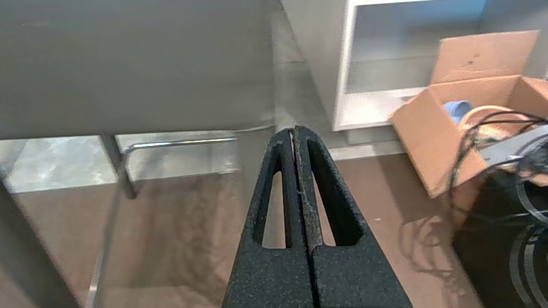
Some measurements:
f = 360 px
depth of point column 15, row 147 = 112.5 cm.
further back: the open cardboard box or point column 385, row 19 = Point column 385, row 19.
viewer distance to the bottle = Not in frame.
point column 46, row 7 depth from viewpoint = 25.0 cm.
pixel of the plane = Not visible.
